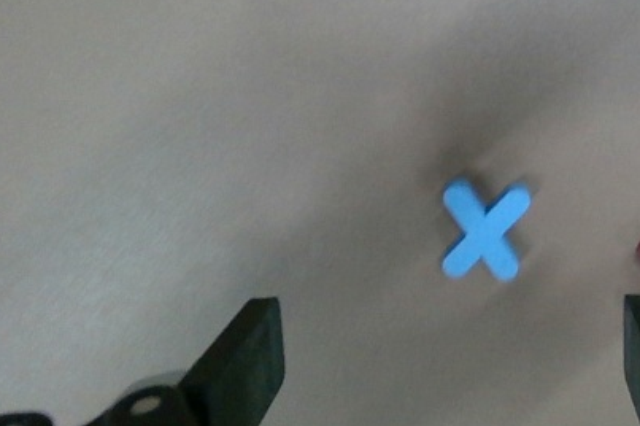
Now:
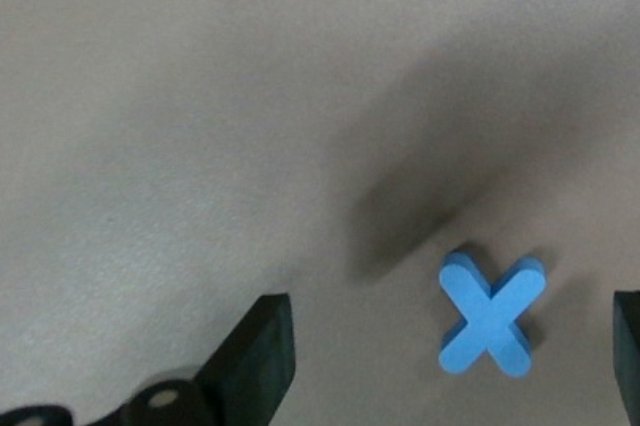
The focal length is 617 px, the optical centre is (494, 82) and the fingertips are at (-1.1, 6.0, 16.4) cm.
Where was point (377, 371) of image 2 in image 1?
[389, 278]
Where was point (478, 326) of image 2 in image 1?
[475, 238]
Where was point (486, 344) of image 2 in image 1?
[481, 252]
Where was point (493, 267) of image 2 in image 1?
[487, 190]
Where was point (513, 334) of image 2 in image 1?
[504, 244]
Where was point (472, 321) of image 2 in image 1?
[470, 234]
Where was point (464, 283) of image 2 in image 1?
[463, 202]
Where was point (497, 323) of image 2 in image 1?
[491, 235]
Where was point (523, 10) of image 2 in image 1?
out of view
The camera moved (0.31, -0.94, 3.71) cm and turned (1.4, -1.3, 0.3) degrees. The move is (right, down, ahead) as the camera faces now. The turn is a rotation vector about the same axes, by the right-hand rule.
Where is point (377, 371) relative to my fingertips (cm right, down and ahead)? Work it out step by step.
Same point in image 1: (389, 278)
Lens distortion: small
Without the rotation = (389, 278) rotated by (-1.4, 1.3, -0.3) degrees = (404, 295)
Disparity in y = 295 - 371 = -76 px
Pixels from centre = 295 - 82 = 213 px
Depth = (focal length * move down - pixels from centre * move ahead) / disparity = (617 * (-0.94) - 213 * 3.71) / (-76) = (-579.98 - 790.23) / (-76) = -1370.21 / (-76) = 18.0 cm
Right of the camera = (x - centre x) * depth / focal length = (377 - 494) * 18.0 / 617 = -3.4 cm
Down from the camera = (y - centre y) * depth / focal length = (371 - 82) * 18.0 / 617 = 8.4 cm
Offset = (right, down, depth) - fingertips = (-3.4, 8.4, 18.0) - (-1.1, 6.0, 16.4) = (-2.3, 2.4, 1.6) cm
Between the fingers? no
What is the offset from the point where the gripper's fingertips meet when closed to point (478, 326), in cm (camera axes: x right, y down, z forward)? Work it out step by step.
Same point in image 1: (475, 238)
Lens distortion: small
Without the rotation = (475, 238) rotated by (-1.4, 1.3, -0.3) degrees = (490, 254)
Disparity in y = 254 - 326 = -72 px
Pixels from centre = 254 - 82 = 172 px
Depth = (focal length * move down - pixels from centre * move ahead) / disparity = (617 * (-0.94) - 172 * 3.71) / (-72) = (-579.98 - 638.12) / (-72) = -1218.1 / (-72) = 16.9 cm
Right of the camera = (x - centre x) * depth / focal length = (478 - 494) * 16.9 / 617 = -0.4 cm
Down from the camera = (y - centre y) * depth / focal length = (326 - 82) * 16.9 / 617 = 6.7 cm
Offset = (right, down, depth) - fingertips = (-0.4, 6.7, 16.9) - (-1.1, 6.0, 16.4) = (0.7, 0.7, 0.5) cm
Between the fingers? yes
